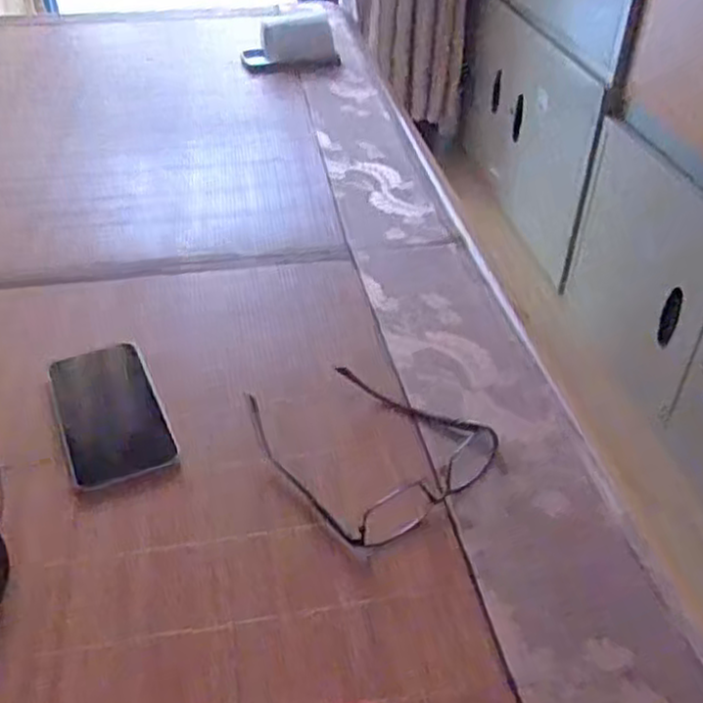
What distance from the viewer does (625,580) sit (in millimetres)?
447

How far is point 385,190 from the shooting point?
853 mm

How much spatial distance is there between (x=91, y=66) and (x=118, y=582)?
985 millimetres

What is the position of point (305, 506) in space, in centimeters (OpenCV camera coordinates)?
(-2.9, 10.0, 48.3)

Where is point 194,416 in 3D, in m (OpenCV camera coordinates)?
(-0.116, 0.048, 0.552)

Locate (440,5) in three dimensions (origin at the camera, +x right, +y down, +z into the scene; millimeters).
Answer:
(224, -874, 1888)

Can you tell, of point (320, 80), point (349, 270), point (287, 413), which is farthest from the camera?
point (320, 80)

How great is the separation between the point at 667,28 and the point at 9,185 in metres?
0.972

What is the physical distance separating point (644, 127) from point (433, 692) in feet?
3.559

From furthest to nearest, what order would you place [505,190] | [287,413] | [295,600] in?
[505,190]
[287,413]
[295,600]

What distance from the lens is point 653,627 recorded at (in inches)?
16.61

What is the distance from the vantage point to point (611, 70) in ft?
4.299

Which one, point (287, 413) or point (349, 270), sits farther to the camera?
point (349, 270)

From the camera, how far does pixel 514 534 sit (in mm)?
478

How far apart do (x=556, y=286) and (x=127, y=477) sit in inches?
46.48

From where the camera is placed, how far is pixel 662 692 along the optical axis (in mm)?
394

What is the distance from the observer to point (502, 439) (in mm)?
540

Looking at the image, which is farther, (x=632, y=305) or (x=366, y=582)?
(x=632, y=305)

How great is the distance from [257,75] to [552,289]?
0.730 m

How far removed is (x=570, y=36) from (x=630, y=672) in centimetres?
134.2

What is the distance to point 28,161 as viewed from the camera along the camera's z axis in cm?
92.2

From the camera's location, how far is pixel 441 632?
16.52 inches

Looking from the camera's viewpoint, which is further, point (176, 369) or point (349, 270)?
point (349, 270)
